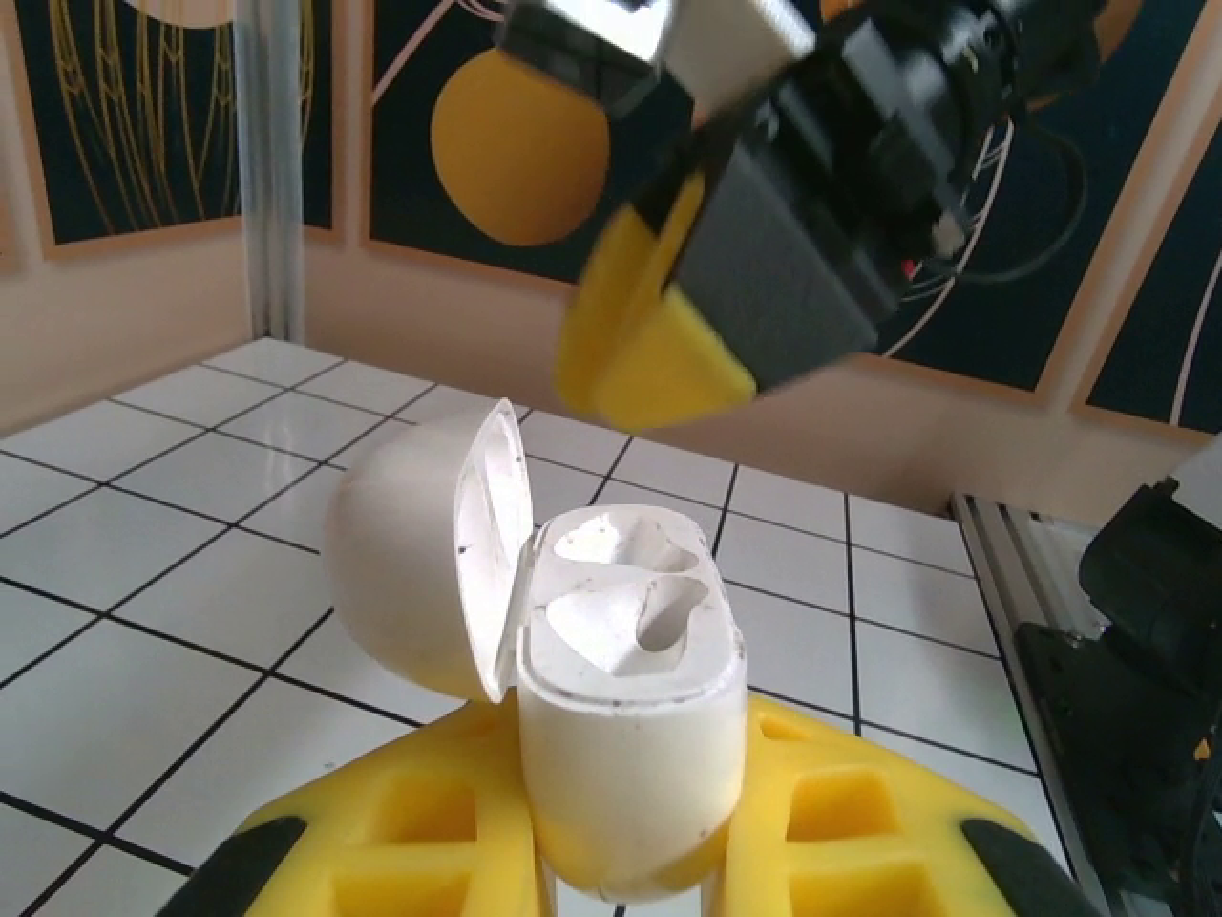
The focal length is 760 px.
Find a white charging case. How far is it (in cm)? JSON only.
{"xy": [631, 726], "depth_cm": 5.8}
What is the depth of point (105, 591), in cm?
41.3
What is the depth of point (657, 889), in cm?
6.4
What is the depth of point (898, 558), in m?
0.588
